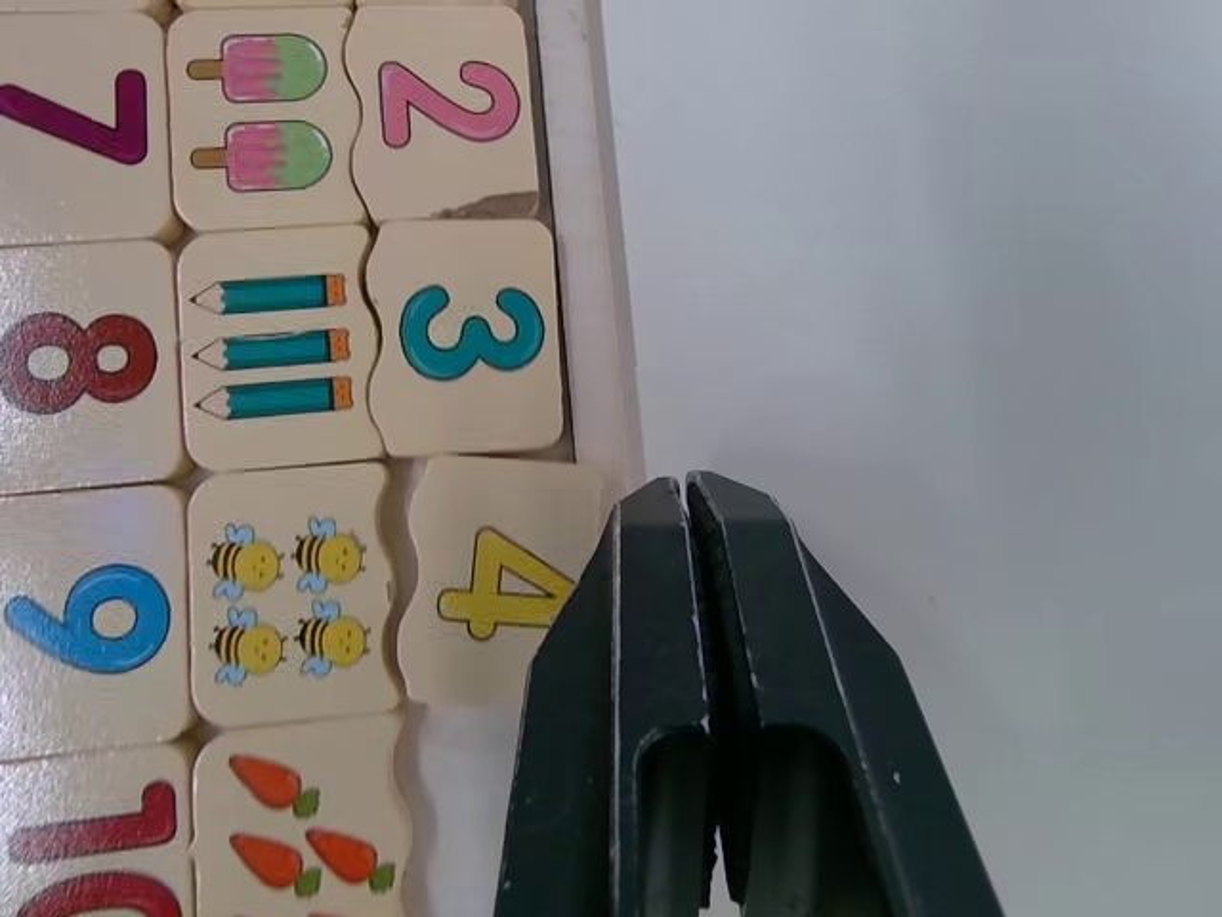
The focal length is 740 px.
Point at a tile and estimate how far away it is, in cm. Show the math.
Location: (461, 287)
Opposite edges: (460, 220), (468, 451)
Span in pixels = √((468 − 460)² + (451 − 220)²) = 231 px
Actual span ≈ 3.5 cm
Distance from the camera = focal length × actual span / span in pixels = 740 × 3.5 / 231 = 11.2 cm
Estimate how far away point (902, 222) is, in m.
0.121
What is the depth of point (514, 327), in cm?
11.1
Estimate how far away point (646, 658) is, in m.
0.064
